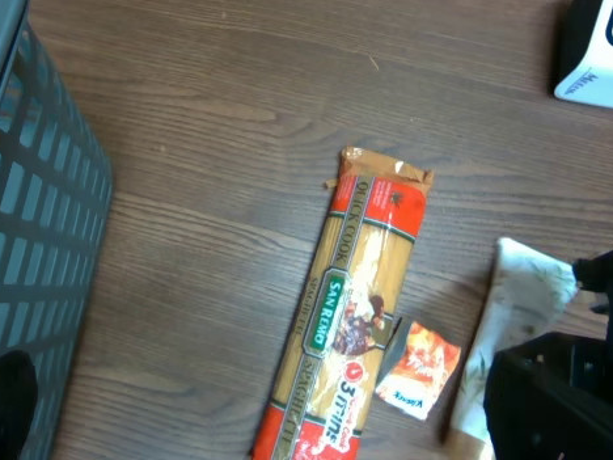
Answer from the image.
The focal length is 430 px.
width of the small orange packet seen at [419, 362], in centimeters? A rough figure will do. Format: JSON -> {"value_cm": 5}
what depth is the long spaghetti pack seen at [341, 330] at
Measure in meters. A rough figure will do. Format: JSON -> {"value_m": 0.37}
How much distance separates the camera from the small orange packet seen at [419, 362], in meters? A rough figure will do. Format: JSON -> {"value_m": 0.37}
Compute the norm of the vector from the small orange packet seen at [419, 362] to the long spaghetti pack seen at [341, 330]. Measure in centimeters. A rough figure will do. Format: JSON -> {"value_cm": 7}
